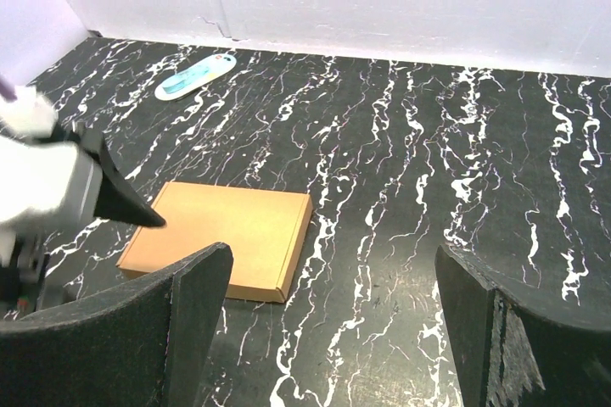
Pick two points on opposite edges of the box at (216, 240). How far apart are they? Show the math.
Actual size ≈ 20.5 cm
Endpoints: (136, 232), (300, 249)
Size in the image = √((300 − 136)² + (249 − 232)²) = 165 px
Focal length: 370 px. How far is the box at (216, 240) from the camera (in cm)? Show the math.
Depth = focal length × actual size / size in the image = 370 × 20.5 / 165 = 46.0 cm
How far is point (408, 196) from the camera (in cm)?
48.9
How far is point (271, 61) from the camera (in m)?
0.716
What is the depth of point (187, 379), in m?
0.109
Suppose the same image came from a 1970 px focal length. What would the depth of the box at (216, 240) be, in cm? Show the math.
Depth = focal length × actual size / size in the image = 1970 × 20.5 / 165 = 244.8 cm
